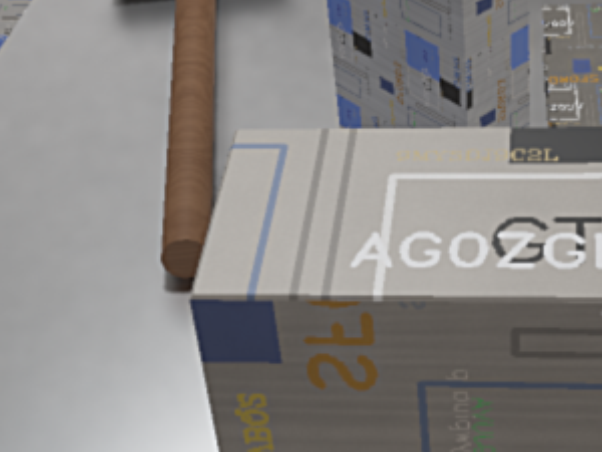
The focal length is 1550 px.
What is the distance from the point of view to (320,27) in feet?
3.10

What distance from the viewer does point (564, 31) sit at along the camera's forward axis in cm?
86.0

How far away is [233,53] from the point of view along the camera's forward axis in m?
0.93

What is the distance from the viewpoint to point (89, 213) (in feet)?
2.69

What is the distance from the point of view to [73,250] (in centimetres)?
79.8

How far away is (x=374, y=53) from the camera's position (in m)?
0.73

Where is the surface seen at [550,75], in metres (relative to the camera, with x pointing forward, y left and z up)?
(0.827, -0.134, 0.080)

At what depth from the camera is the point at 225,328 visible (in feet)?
1.01

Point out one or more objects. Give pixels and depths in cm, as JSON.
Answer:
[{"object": "hammer", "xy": [191, 71], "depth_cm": 87.3}, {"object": "box", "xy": [424, 9], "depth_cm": 67.8}]

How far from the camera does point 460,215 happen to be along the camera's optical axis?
1.037 ft

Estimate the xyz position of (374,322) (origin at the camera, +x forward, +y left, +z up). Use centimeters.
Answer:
(30.3, -1.4, -1.9)
